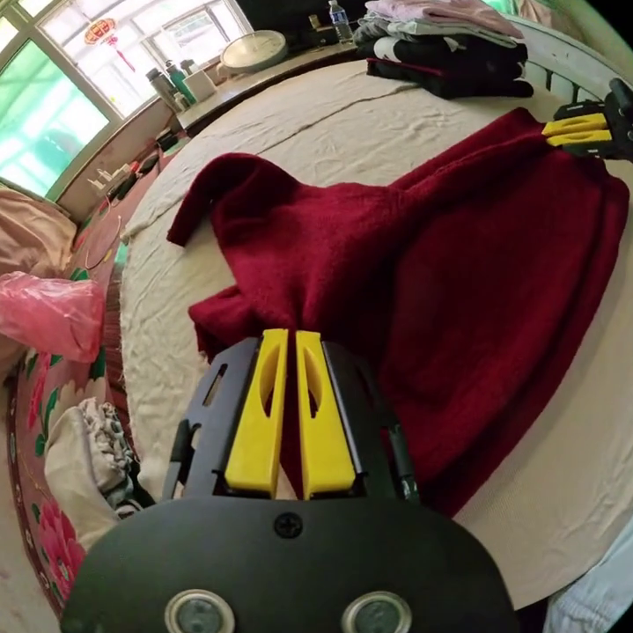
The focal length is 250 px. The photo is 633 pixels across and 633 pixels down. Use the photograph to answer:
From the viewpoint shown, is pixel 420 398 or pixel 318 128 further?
pixel 318 128

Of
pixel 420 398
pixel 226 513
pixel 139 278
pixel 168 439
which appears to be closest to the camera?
pixel 226 513

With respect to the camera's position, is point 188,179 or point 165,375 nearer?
point 165,375

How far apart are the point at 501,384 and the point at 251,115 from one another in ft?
2.89

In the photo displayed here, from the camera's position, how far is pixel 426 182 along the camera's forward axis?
0.739 ft

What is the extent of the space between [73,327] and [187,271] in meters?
0.49

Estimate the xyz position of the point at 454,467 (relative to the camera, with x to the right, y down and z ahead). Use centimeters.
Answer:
(10.3, 10.6, 14.3)

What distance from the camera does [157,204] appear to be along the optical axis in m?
0.53

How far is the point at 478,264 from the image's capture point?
202 millimetres

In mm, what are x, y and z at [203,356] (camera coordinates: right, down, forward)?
(-140, 49, 284)

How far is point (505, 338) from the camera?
0.18 metres

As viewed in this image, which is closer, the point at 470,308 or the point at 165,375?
the point at 470,308

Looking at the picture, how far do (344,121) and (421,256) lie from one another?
42.6cm

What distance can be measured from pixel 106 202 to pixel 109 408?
1359 mm

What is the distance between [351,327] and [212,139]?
76.9 cm

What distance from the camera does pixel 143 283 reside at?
396 millimetres

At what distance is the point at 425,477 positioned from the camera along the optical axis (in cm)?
14.0

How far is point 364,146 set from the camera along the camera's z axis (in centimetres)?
37.7

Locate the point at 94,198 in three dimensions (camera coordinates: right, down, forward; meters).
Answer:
(-1.470, -0.839, 1.139)

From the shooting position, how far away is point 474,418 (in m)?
0.15

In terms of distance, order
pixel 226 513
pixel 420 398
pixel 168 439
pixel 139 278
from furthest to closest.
1. pixel 139 278
2. pixel 168 439
3. pixel 420 398
4. pixel 226 513

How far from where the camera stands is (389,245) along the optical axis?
21.7 centimetres

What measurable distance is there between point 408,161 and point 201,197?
1.118ft
